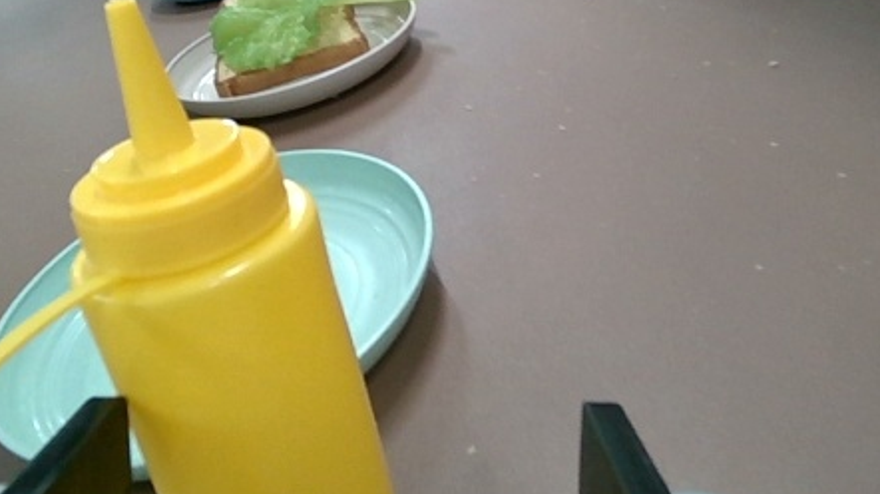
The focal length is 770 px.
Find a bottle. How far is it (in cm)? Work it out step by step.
Location: (220, 331)
Opposite edges: (100, 348), (332, 284)
Span in the image = √((332 − 100)² + (348 − 284)²) = 241 px
Actual span ≈ 4.0 cm
Depth = focal length × actual span / span in the image = 770 × 4.0 / 241 = 12.8 cm
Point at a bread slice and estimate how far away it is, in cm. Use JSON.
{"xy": [339, 42], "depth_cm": 56.6}
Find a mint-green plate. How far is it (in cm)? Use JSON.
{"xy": [375, 214], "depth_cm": 37.2}
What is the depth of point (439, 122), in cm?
46.5
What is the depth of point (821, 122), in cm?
36.9
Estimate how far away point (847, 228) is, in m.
0.302
